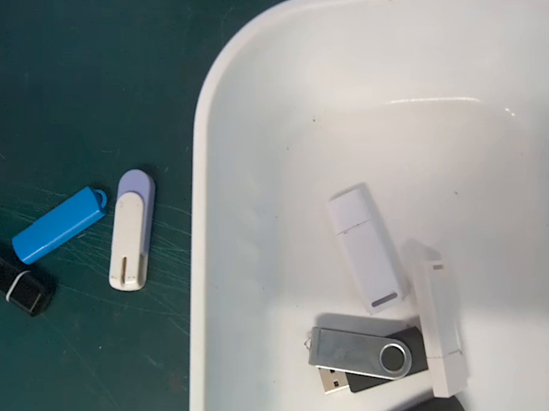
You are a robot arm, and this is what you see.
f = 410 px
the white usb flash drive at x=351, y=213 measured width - 2.2 centimetres
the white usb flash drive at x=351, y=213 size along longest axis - 6.0 centimetres
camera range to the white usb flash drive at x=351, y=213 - 21.1 centimetres
